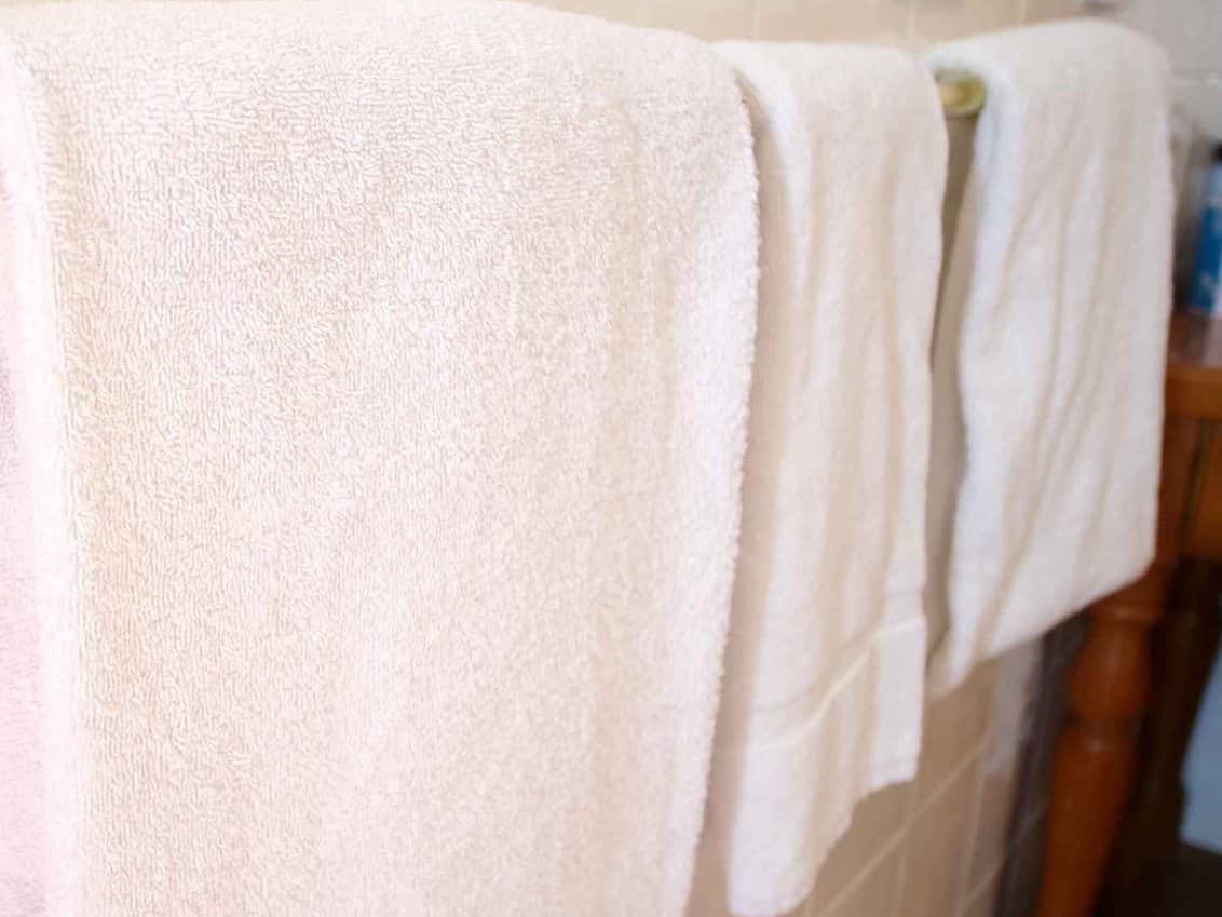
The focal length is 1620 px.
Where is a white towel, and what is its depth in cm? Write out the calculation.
Position in the image: (832, 457)
Opposite edges: (793, 904), (858, 50)
Size in pixels = √((858 - 793)² + (904 - 50)²) = 856 px
Actual size ≈ 29.8 cm
Depth = focal length · actual size / size in pixels = 1620 · 29.8 / 856 = 56.4 cm
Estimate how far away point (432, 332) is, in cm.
42.3
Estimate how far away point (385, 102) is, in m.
0.41
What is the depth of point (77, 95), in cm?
36.4
